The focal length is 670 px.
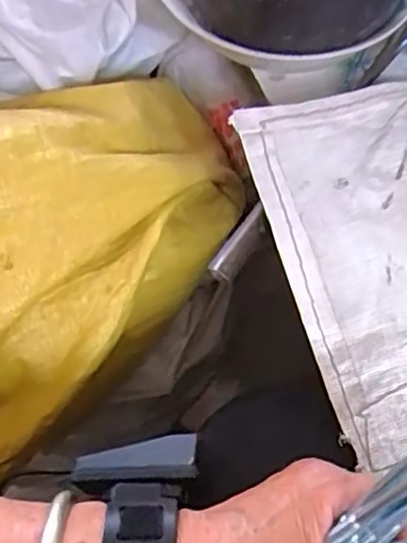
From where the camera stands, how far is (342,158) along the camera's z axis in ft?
1.414

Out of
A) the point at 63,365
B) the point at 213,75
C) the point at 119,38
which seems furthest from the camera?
the point at 213,75

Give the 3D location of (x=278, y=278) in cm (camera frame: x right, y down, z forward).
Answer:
(7.4, 0.7, 64.3)

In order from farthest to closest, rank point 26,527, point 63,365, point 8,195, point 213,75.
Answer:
point 213,75 → point 63,365 → point 8,195 → point 26,527

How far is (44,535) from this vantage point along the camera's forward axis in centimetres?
32.2

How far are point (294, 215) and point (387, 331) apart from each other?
9.3cm

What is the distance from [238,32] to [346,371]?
23.1 cm

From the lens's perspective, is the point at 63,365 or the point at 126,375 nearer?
the point at 63,365

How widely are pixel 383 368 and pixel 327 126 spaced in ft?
0.548

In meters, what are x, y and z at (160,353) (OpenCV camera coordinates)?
(-0.035, 0.069, 0.563)

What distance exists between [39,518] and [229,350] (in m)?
0.323

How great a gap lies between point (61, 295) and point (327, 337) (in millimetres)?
185

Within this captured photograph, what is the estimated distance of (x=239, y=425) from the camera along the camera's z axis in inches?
25.02

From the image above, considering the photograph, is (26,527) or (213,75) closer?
(26,527)

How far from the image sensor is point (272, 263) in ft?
2.101

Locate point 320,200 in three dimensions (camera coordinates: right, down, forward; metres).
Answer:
(0.075, -0.045, 0.418)

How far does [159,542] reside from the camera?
1.042 ft

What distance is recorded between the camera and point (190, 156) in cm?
52.2

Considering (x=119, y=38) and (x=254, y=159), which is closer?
(x=254, y=159)

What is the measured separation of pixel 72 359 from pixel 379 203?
0.759ft

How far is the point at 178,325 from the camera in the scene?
1.872 feet

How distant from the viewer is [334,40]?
1.397ft

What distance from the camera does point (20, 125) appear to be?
43.6cm
